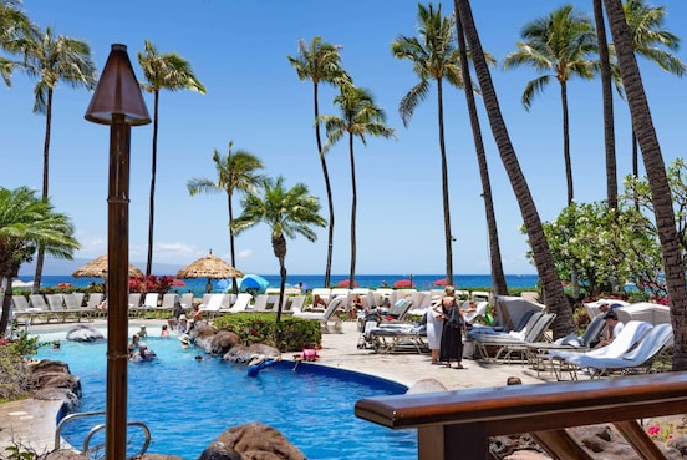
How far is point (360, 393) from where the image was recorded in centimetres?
1165

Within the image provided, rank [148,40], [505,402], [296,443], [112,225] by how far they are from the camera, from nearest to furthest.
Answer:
[505,402] → [112,225] → [296,443] → [148,40]

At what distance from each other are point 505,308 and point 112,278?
42.0 feet

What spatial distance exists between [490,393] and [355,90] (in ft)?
122

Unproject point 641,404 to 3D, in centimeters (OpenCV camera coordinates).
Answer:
(57, 34, 123)

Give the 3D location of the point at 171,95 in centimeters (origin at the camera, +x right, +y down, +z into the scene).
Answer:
(-960, -748, 3609)

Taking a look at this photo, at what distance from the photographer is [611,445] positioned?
5329mm

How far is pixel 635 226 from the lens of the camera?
1414cm

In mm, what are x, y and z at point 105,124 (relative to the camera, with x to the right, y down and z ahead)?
(-1248, -554, 3392)

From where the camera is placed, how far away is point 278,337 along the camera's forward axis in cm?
1571

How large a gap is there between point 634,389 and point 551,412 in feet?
0.68

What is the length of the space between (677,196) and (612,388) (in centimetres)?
1310

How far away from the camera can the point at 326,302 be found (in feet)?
89.9

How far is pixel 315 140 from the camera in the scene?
3757cm

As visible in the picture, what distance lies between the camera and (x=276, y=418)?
34.3 ft

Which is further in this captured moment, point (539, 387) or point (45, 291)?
point (45, 291)

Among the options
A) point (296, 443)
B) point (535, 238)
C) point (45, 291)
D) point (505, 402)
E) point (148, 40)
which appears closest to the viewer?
point (505, 402)

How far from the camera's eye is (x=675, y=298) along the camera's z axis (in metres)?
9.08

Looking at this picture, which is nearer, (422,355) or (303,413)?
(303,413)

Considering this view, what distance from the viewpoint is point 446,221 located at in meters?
29.1

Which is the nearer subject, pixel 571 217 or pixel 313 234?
pixel 571 217

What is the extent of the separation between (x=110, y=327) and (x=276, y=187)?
18567mm

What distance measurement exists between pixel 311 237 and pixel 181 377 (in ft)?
32.3
